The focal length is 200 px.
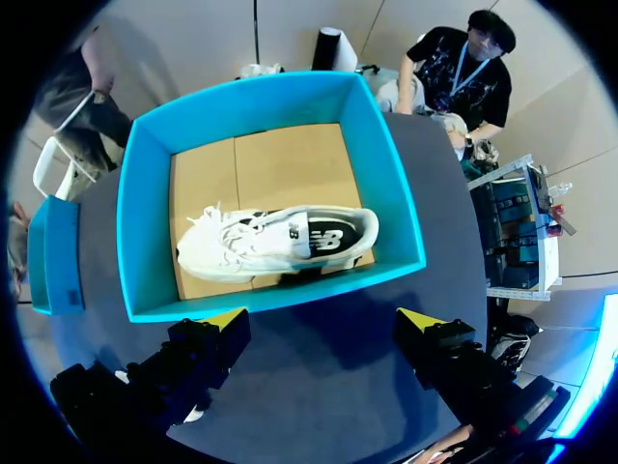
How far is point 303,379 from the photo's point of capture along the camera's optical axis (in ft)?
1.00

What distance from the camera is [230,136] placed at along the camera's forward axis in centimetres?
32.6

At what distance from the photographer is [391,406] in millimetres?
318

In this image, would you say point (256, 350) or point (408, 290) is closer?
point (256, 350)

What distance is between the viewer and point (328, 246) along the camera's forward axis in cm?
28.0

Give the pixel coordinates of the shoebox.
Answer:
[290, 292]

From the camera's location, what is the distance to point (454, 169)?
16.46 inches

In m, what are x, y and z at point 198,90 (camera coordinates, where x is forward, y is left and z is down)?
(1.019, 0.941, -1.116)

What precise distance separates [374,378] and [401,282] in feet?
0.66

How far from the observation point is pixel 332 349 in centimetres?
32.0

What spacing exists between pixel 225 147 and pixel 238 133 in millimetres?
36

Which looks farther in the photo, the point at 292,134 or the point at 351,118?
the point at 292,134

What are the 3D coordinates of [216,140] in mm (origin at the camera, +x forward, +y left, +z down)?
(322, 204, -187)

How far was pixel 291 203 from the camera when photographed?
33.7 centimetres

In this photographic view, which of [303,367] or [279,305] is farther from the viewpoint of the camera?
[303,367]

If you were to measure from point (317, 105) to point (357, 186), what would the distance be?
0.542 ft

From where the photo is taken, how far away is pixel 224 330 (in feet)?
0.26

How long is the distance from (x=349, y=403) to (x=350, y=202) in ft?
1.31
